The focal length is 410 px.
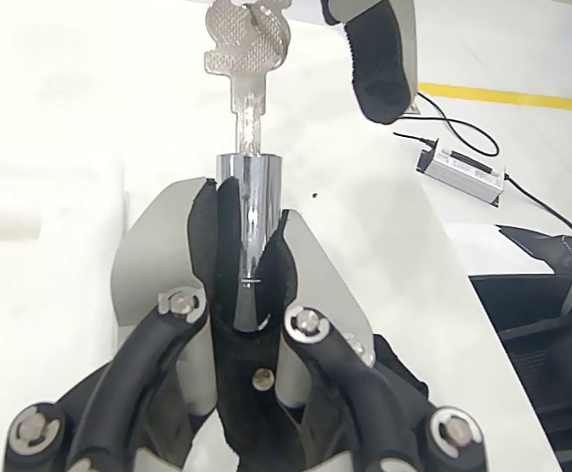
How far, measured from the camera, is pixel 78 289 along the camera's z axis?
0.743ft

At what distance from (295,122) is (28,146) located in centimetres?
26.3

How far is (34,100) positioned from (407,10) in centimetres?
34.7

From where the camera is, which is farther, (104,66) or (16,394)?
(104,66)

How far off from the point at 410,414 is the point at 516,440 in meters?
0.266

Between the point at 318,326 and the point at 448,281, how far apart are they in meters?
0.304

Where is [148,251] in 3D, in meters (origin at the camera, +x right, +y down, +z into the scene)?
(-0.032, 0.004, 0.094)

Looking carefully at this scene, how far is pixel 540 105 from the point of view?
6.451ft

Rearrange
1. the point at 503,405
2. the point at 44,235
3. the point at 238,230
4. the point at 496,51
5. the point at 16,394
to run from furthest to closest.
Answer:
the point at 496,51 → the point at 503,405 → the point at 44,235 → the point at 16,394 → the point at 238,230

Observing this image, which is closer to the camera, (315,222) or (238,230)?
(238,230)

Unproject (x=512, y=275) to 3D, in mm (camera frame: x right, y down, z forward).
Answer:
(384, 66, 721)

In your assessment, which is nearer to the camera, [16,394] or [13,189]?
[16,394]

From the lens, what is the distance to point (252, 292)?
4.24 inches

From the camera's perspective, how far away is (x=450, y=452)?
71mm

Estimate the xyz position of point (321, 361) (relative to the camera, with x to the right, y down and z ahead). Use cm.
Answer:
(0.7, 2.4, 8.1)

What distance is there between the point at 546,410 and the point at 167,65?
0.729 m

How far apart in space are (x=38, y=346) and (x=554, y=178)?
185.6 cm

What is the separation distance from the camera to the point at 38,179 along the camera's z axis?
259 millimetres

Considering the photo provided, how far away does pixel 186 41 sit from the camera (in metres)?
0.482

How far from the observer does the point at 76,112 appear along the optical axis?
1.175 feet

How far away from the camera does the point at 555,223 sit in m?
1.451

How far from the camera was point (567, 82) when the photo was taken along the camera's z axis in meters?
2.212

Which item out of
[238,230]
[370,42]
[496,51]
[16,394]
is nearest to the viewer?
[238,230]
